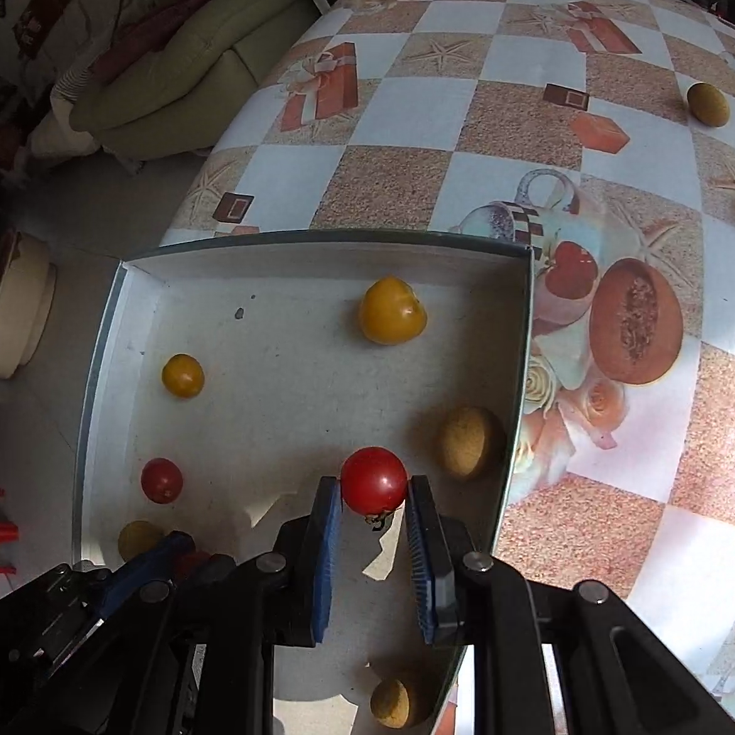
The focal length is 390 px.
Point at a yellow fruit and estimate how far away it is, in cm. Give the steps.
Location: (392, 315)
Edge pixels: (371, 286), (407, 340)
Size in the image = sqrt((407 - 371)**2 + (340 - 286)**2) = 65 px
Real size ~ 2.4 cm
Distance from the camera = focal length * real size / size in the image = 390 * 2.4 / 65 = 14.4 cm
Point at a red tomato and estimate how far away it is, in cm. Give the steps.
Location: (372, 477)
Edge pixels: (373, 446), (373, 515)
Size in the image = 515 - 446 = 69 px
Real size ~ 2.2 cm
Distance from the camera = focal length * real size / size in the image = 390 * 2.2 / 69 = 12.4 cm
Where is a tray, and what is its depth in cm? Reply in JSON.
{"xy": [298, 389], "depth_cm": 16.5}
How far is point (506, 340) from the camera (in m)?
0.14
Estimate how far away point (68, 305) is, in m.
1.34
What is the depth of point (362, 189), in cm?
17.8
